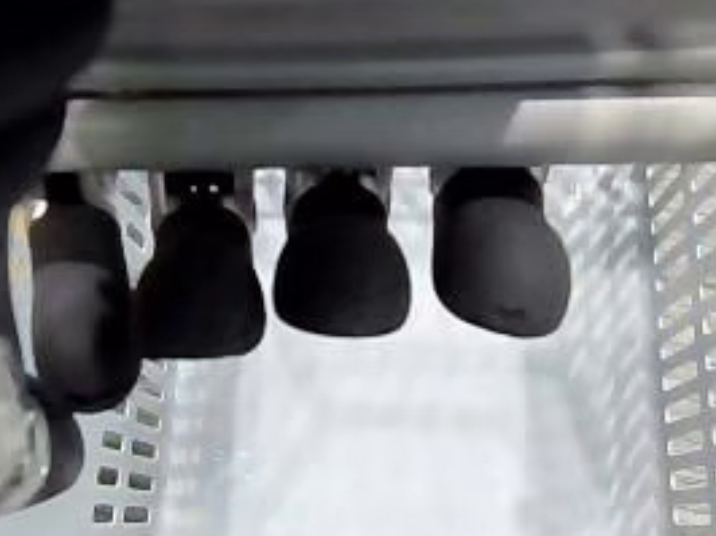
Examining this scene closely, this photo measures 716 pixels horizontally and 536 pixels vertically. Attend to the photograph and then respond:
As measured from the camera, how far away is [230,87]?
0.09 meters

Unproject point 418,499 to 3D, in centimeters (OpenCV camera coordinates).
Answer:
(2.5, 9.9, 36.0)

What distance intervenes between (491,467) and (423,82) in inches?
11.85

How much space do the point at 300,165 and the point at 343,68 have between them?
13 millimetres

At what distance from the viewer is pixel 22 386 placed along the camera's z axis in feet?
0.29

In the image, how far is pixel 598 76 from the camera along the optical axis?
8.7 cm

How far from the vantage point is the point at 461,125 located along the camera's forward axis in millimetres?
88

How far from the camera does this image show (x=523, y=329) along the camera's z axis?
0.12 metres

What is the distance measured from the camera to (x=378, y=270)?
12.8 centimetres

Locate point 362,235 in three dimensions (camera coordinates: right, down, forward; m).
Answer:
(0.000, -0.005, 0.128)

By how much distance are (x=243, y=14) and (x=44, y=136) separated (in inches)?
1.05

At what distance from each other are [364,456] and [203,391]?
77 mm

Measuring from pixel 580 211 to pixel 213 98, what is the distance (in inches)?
12.94

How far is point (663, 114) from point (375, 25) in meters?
0.03

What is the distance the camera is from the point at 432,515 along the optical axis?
358 millimetres

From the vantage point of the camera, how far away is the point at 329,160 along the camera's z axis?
0.09 meters

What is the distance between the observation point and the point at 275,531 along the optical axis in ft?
1.16

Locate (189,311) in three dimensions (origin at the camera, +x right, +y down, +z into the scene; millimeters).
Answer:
(-26, 7, 123)
